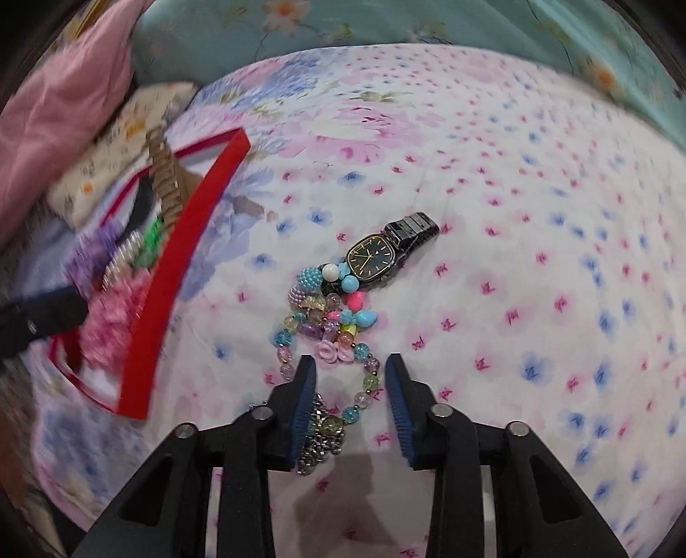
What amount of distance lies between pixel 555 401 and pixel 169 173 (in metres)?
0.297

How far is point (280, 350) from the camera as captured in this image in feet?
0.459

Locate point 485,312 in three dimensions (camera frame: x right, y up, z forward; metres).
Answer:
(0.065, -0.008, 0.113)

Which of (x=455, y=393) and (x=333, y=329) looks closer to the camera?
(x=455, y=393)

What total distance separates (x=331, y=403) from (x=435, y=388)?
0.166ft

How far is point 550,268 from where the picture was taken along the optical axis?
107 mm

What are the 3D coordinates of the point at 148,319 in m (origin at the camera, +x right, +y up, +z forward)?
(-0.130, -0.016, 0.135)

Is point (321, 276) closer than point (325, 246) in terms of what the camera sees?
Yes

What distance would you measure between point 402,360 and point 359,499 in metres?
0.067

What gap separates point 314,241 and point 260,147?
0.152m

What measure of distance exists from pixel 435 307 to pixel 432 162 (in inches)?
4.90

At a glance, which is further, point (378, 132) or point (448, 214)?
point (378, 132)

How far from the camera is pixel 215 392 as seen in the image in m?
0.131

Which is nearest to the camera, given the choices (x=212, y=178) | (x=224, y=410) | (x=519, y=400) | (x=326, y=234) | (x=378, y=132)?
(x=519, y=400)

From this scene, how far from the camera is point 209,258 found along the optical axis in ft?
0.575

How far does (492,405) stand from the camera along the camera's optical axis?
0.091m

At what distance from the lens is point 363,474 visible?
97mm

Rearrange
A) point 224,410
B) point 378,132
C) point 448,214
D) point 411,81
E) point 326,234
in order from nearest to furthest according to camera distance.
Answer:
1. point 224,410
2. point 448,214
3. point 326,234
4. point 378,132
5. point 411,81

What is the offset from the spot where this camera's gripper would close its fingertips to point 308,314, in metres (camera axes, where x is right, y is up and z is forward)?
(-0.023, 0.026, 0.013)

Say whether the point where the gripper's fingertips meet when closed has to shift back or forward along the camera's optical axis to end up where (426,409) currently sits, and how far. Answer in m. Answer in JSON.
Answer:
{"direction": "back", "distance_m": 0.048}

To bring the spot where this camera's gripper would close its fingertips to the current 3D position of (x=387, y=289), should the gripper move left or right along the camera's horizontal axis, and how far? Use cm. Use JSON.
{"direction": "right", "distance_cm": 2.0}

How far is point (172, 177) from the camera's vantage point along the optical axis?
17.2 centimetres

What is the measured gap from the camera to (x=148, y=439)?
117 millimetres

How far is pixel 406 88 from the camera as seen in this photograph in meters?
0.260

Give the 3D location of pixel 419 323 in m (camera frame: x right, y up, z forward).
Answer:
(0.035, -0.014, 0.126)

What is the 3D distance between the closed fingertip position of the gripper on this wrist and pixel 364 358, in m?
0.009

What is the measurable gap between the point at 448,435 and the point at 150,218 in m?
0.321
